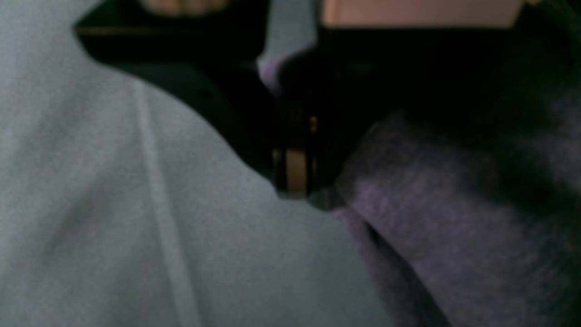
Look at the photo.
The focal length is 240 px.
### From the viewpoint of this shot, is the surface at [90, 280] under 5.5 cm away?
no

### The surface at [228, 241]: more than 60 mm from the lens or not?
yes

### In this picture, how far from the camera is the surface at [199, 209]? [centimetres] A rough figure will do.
12 cm

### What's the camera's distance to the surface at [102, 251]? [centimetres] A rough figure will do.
12 cm

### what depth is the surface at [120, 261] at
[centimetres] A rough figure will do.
12 cm

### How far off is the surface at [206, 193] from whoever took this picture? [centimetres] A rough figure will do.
12 cm

